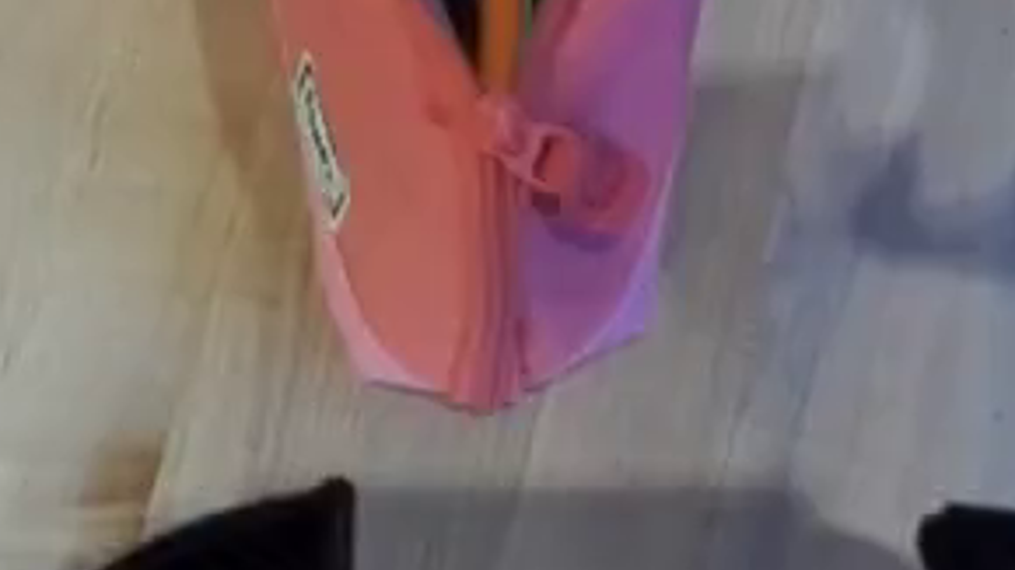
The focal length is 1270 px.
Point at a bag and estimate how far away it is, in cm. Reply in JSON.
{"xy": [484, 194], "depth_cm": 24.6}
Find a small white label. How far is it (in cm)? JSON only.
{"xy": [313, 127], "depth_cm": 29.2}
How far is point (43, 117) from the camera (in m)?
0.346
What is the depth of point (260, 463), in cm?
32.9
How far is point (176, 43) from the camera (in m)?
0.347
